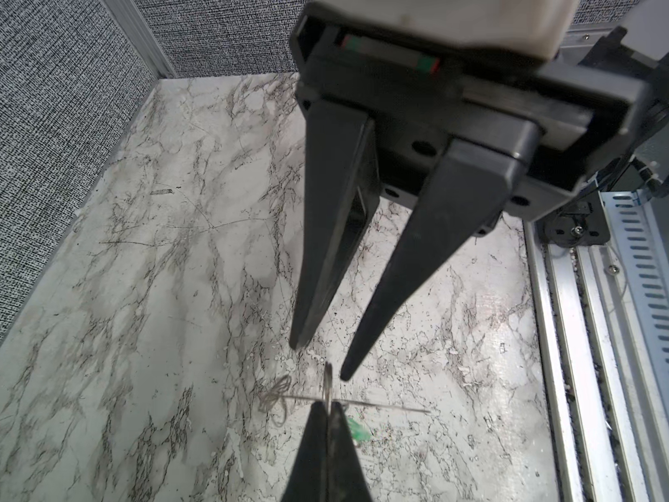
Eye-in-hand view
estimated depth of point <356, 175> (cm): 9.0
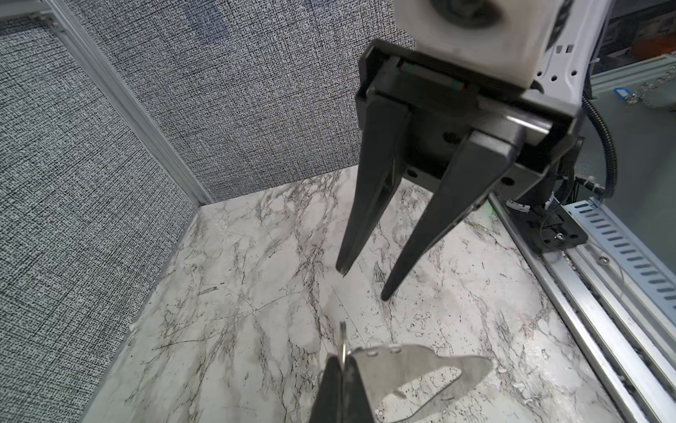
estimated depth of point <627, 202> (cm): 38.9
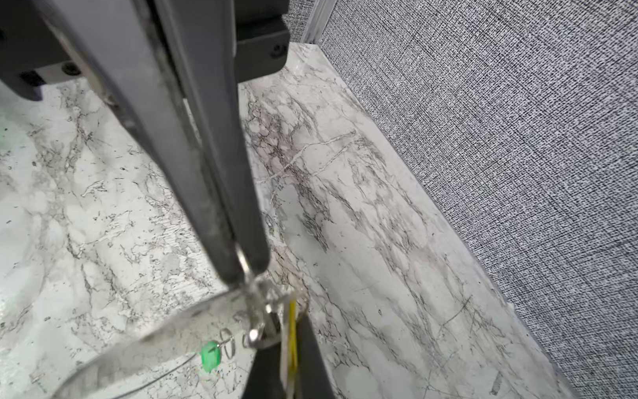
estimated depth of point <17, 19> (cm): 5.6
